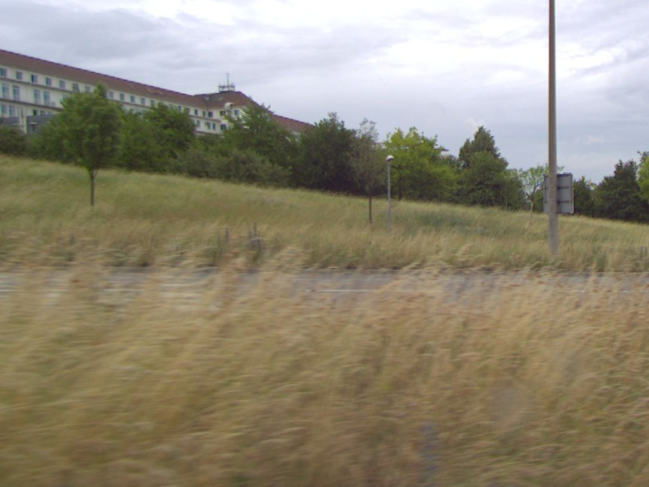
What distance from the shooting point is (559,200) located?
2699cm

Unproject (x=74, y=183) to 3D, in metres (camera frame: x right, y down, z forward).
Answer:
(-12.43, -2.89, 38.28)

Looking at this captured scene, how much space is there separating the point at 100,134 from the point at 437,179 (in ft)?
158

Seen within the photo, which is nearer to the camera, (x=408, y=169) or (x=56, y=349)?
(x=56, y=349)

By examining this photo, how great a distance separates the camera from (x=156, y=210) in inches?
1339

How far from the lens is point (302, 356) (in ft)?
14.8

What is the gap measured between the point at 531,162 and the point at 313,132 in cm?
3637

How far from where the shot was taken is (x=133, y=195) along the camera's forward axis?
1428 inches

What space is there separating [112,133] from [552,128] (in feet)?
60.4

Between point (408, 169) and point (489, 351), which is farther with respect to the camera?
point (408, 169)

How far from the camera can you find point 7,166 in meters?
40.4

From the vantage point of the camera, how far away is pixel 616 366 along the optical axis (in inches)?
180

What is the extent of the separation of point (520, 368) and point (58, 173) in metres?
40.4

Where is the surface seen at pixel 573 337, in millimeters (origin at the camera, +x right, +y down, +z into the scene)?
(1623, 589, 4337)

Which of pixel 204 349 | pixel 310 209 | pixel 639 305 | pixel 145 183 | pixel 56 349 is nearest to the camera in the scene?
pixel 204 349

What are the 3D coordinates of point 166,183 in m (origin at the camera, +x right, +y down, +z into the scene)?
(-9.19, -3.45, 43.96)

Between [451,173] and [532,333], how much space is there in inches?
2914

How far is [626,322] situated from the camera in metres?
5.05

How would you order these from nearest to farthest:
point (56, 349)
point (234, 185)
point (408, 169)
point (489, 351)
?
1. point (56, 349)
2. point (489, 351)
3. point (234, 185)
4. point (408, 169)

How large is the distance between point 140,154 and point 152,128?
7375 millimetres

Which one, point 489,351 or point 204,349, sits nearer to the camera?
point 204,349

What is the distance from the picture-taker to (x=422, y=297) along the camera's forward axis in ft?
15.9

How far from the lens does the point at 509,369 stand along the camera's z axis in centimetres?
445
